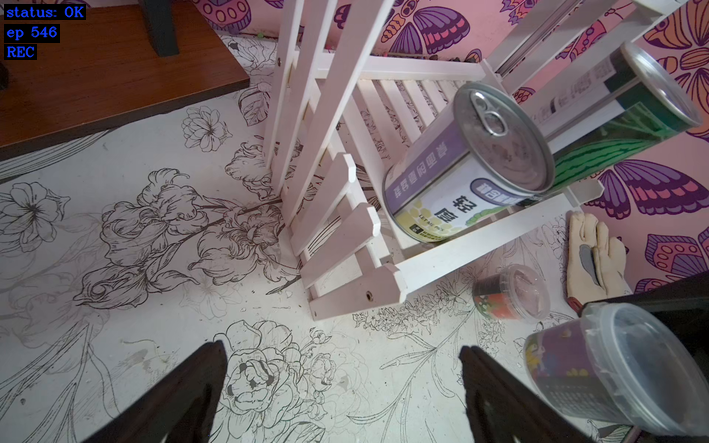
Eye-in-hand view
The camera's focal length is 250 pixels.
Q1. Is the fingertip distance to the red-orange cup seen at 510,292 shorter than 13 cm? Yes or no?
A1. no

